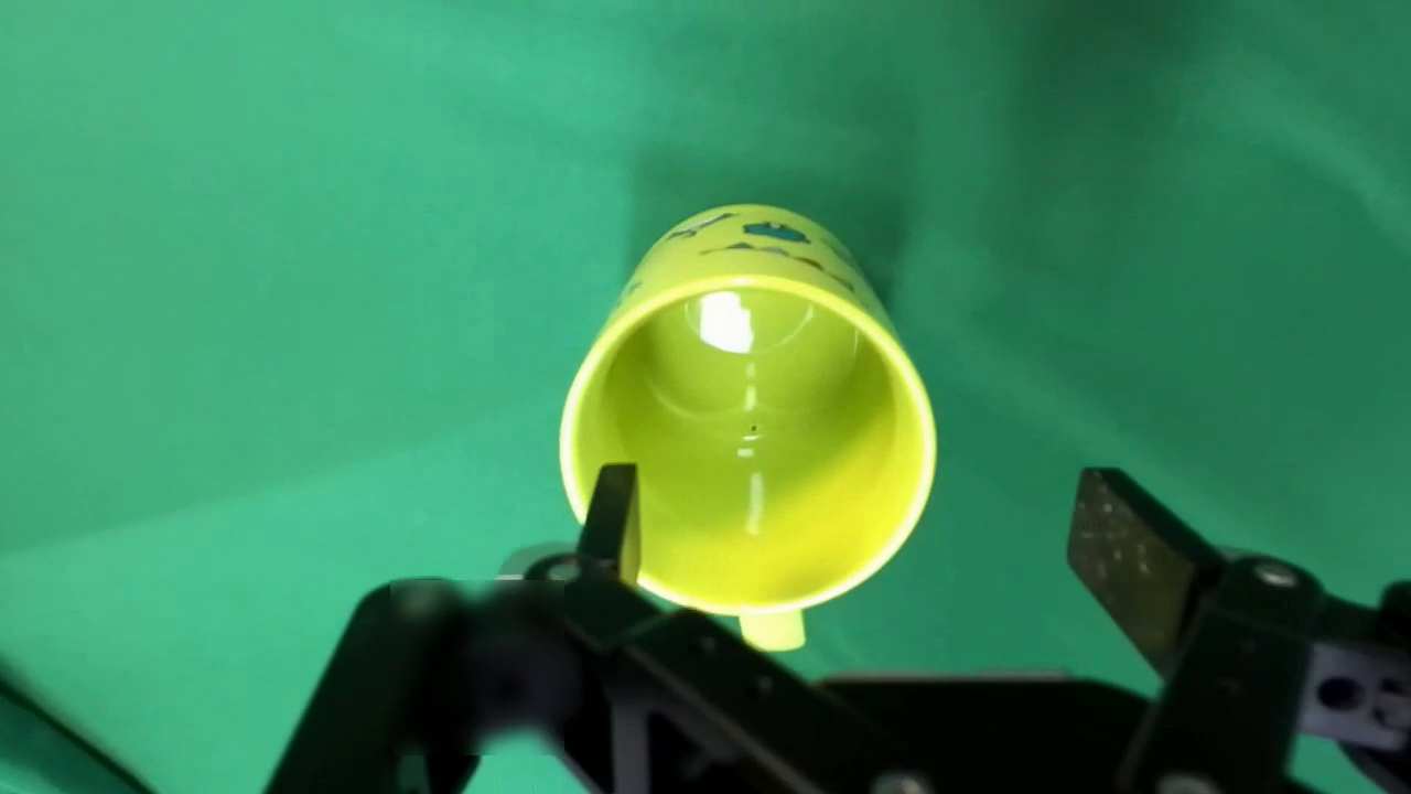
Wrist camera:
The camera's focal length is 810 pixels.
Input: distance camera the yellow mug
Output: I'd say 26.8 cm.
